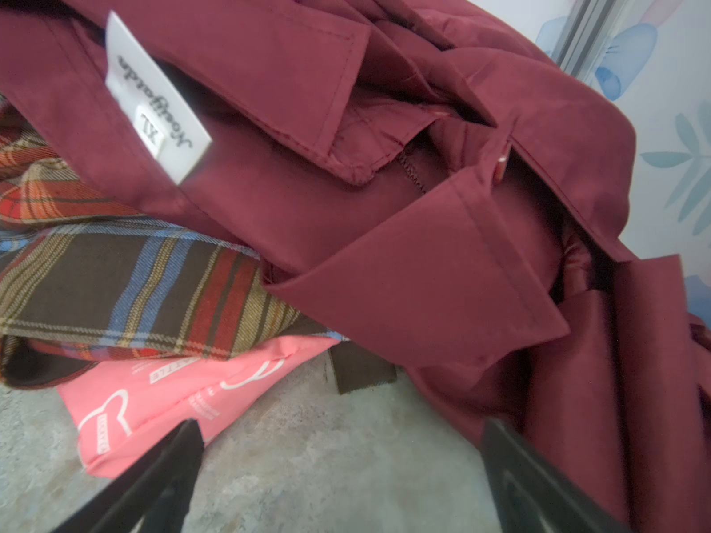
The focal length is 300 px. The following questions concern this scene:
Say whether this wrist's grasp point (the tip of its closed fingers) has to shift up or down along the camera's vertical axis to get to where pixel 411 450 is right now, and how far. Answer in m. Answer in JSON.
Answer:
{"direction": "down", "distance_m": 0.043}

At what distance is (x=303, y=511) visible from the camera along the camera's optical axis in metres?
0.143

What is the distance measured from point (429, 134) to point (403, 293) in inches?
3.46

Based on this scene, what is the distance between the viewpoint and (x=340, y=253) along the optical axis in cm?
8.8

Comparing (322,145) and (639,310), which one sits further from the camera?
(639,310)

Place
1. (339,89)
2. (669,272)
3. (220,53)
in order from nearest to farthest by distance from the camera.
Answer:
(220,53), (339,89), (669,272)

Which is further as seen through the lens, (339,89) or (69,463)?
(69,463)

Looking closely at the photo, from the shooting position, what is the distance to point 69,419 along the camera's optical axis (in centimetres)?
16.0

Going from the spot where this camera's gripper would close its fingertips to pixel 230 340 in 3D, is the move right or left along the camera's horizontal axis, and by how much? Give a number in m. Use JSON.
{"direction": "left", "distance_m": 0.044}

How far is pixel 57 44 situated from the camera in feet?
0.265

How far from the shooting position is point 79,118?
0.086 m

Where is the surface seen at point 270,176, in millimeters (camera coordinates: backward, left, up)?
(-98, 29, 28)

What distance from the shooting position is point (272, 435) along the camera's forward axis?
16.3 centimetres

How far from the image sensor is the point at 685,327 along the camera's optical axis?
0.431 feet

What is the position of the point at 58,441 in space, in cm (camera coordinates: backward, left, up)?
(-15.3, 16.0, -8.9)

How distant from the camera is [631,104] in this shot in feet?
1.054

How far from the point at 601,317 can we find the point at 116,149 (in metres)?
0.210

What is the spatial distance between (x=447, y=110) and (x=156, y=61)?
123 mm

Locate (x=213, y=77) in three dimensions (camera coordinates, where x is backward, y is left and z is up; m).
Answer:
(-0.087, 0.043, 0.053)

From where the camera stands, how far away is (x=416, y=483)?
0.154m

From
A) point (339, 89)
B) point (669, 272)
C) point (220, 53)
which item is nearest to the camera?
point (220, 53)

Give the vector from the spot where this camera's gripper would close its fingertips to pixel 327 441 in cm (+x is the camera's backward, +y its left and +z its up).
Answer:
(-6.9, 1.0, -3.9)

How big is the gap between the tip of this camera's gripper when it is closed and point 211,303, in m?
0.068

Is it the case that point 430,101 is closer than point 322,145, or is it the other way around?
point 322,145

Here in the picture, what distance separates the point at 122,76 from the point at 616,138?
0.822 ft

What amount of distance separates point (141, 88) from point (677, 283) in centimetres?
20.8
